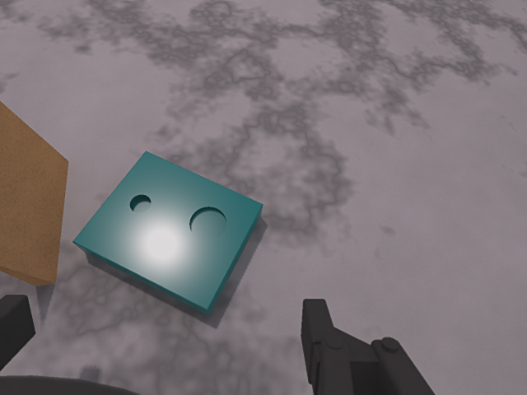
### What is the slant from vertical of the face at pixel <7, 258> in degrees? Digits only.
10

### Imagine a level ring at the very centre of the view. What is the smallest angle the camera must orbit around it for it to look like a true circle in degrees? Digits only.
28

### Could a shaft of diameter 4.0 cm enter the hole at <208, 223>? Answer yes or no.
no

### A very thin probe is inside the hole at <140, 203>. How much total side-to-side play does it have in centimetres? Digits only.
1.1

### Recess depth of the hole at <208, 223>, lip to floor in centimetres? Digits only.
0.3

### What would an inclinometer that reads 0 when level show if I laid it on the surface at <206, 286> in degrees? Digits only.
0

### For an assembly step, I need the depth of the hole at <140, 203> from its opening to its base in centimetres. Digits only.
0.5

